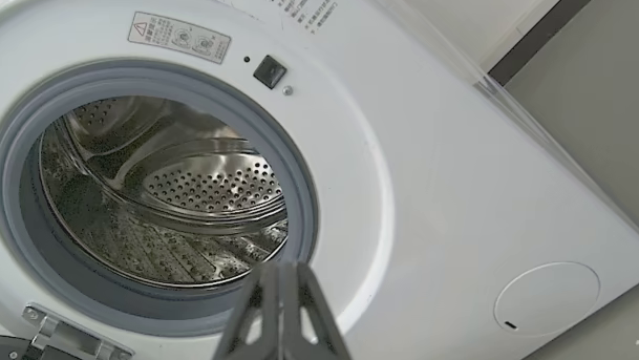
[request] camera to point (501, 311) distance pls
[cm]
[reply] 58.9 centimeters
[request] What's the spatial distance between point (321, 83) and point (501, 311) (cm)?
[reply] 33.3 centimeters
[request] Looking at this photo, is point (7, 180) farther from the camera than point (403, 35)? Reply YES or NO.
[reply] YES
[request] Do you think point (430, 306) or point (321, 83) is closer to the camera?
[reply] Point (321, 83)
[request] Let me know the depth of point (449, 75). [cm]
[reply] 44.8 centimeters
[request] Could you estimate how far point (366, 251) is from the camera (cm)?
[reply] 55.4 centimeters
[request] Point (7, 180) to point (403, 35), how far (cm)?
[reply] 40.1 centimeters
